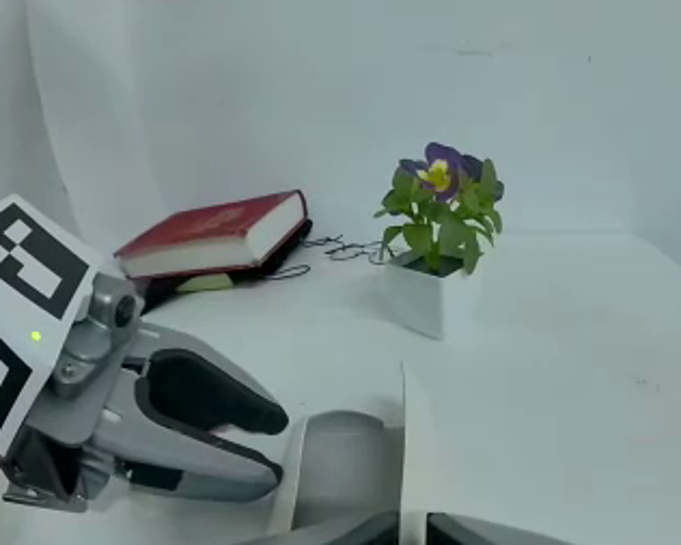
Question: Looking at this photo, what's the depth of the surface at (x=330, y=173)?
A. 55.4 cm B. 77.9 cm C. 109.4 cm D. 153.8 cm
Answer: A

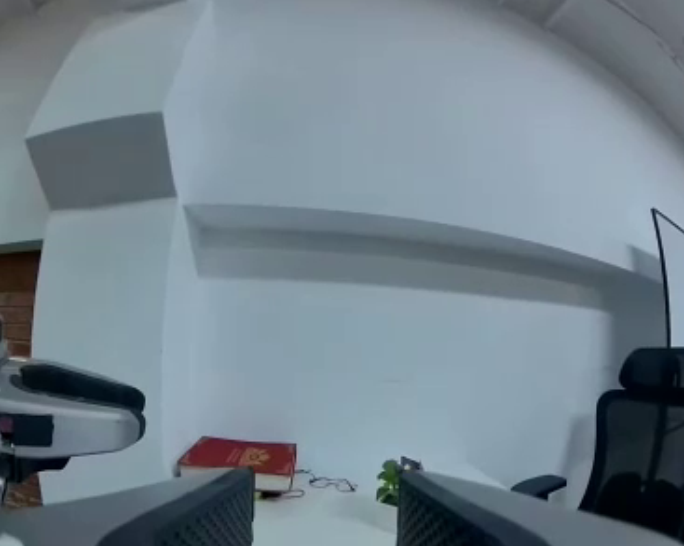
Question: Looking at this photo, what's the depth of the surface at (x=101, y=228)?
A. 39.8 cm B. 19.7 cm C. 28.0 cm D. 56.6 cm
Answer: D

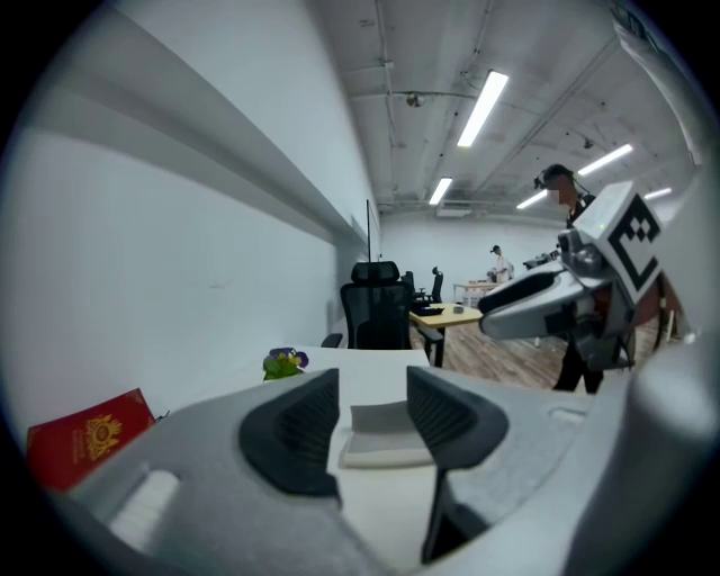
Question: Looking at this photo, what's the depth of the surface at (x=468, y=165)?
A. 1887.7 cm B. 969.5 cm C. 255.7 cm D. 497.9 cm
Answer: C

